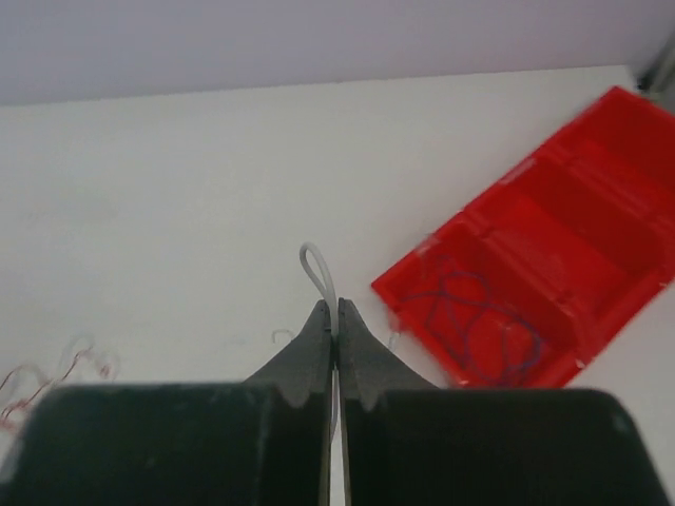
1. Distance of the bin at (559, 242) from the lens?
45.7 cm.
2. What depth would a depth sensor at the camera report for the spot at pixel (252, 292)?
48.4 cm.
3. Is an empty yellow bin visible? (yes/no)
No.
